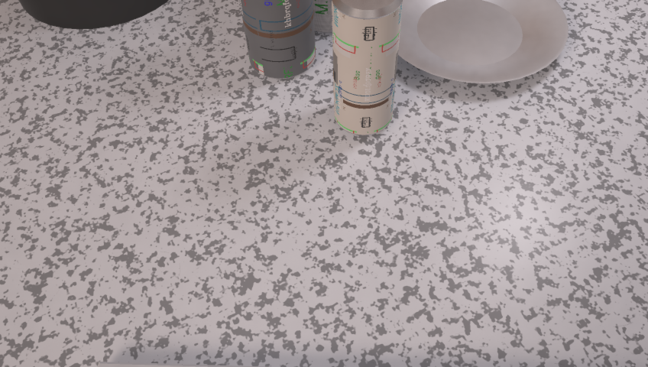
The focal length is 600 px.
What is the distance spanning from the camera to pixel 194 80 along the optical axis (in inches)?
22.95

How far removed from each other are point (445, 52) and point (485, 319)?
281 mm

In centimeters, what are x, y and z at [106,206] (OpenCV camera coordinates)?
(-18.0, 1.9, 49.5)

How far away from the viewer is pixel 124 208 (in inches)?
19.43

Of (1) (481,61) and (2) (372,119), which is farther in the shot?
(1) (481,61)

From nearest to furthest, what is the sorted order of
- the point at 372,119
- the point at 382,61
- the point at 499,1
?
the point at 382,61 < the point at 372,119 < the point at 499,1

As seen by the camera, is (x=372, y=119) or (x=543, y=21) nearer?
(x=372, y=119)

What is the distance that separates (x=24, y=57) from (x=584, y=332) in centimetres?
57.3

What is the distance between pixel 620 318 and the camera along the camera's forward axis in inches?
16.67

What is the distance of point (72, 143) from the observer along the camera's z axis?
53.8cm

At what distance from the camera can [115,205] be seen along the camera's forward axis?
1.626 ft

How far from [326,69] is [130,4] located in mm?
224

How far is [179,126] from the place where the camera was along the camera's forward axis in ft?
1.79

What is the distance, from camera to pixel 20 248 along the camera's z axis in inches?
18.61

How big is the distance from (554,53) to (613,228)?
18.7 centimetres

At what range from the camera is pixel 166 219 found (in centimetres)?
48.6

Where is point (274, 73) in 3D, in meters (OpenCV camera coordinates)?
(-0.047, -0.105, 0.570)

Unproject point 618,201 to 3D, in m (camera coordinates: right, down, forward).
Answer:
(0.238, 0.015, 0.483)

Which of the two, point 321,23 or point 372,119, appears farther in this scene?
point 321,23

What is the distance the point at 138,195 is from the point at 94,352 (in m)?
0.14

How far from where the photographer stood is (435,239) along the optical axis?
467 millimetres

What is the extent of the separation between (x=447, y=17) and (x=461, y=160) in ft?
0.62

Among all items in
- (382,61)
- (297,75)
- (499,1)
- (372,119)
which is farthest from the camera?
(499,1)
